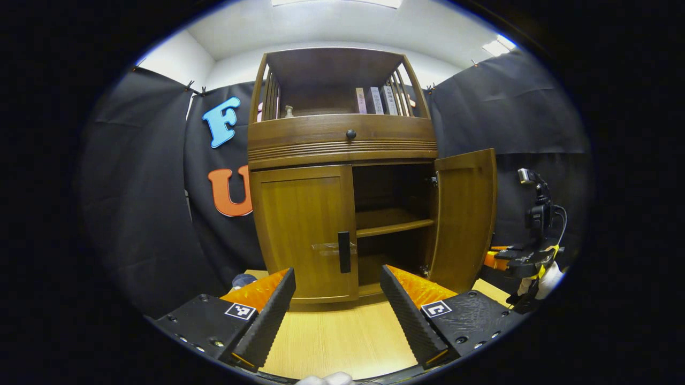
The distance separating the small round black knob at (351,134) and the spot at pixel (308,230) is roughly 296 mm.
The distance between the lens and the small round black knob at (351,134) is 401 mm.
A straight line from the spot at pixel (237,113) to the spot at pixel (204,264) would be 961 mm long.
